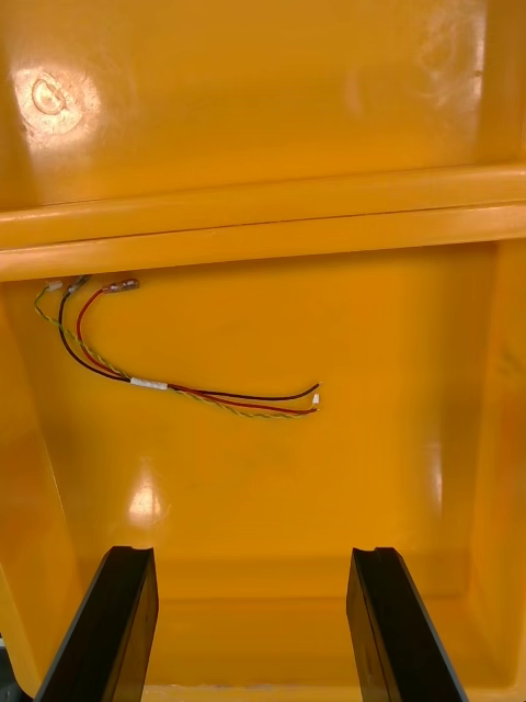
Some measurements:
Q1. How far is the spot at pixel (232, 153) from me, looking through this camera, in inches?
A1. 9.4 in

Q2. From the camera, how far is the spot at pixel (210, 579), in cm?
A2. 33.6 cm

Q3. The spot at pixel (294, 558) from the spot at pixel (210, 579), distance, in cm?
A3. 6.9 cm

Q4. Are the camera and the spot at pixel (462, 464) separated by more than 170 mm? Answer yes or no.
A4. Yes

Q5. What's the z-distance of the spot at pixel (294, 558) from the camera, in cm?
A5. 32.5 cm

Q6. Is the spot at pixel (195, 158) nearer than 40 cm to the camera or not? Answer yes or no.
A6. Yes

